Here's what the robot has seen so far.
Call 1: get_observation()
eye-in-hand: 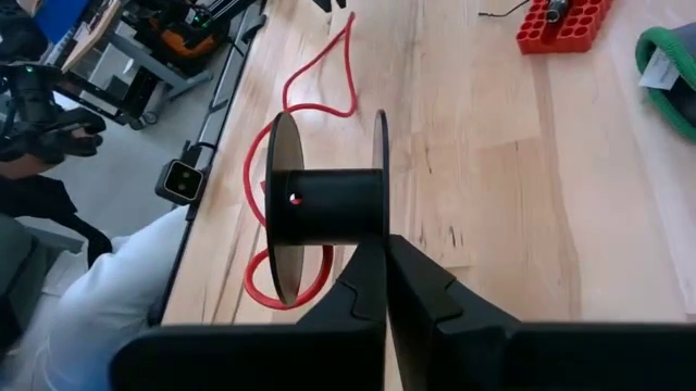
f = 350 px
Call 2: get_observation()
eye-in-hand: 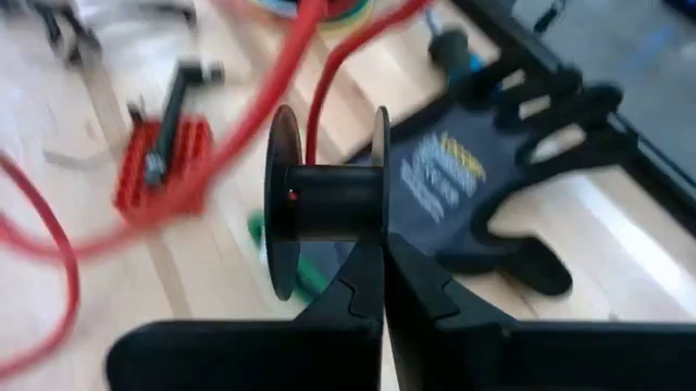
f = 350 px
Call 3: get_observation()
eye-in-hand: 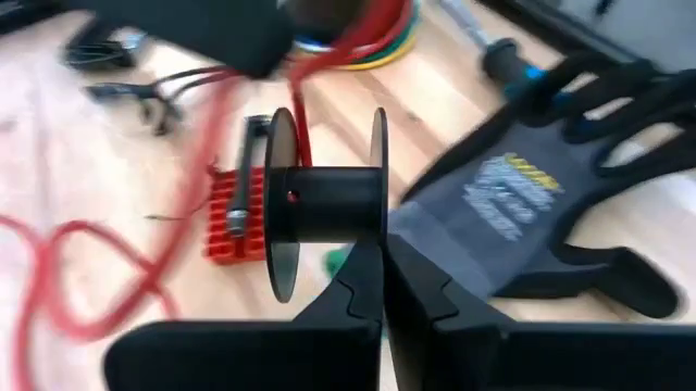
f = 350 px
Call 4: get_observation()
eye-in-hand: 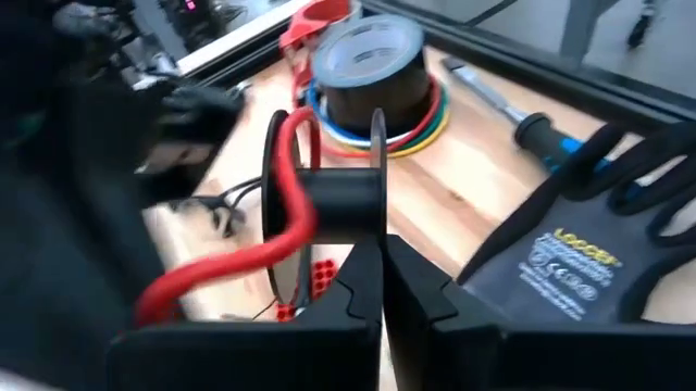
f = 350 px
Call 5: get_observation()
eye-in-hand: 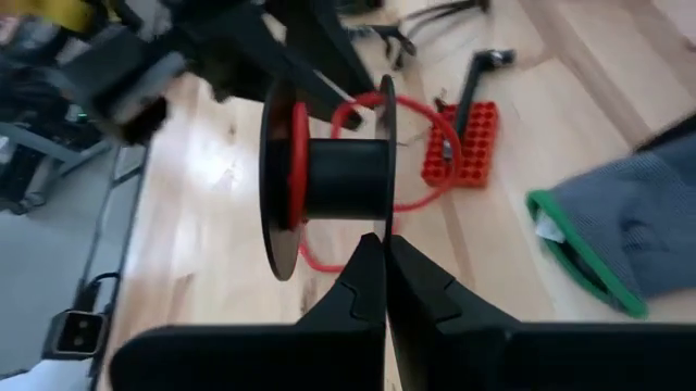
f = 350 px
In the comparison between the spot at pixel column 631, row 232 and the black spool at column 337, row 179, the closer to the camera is the black spool at column 337, row 179.
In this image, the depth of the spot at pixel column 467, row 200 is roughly 25 cm.
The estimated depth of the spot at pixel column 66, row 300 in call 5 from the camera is 211 cm.
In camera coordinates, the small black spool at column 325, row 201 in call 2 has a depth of 12 cm.
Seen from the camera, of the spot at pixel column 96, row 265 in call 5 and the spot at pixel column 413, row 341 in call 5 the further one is the spot at pixel column 96, row 265 in call 5.
